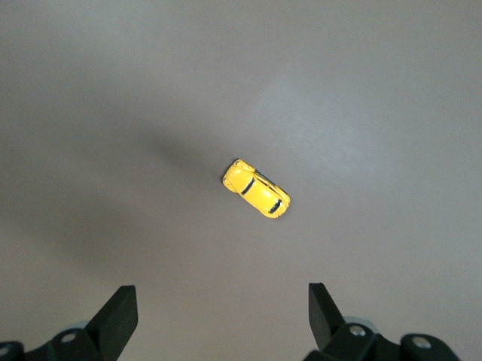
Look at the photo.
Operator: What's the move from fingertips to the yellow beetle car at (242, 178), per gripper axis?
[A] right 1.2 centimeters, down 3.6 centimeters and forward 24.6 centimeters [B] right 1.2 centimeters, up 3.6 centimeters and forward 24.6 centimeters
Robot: B
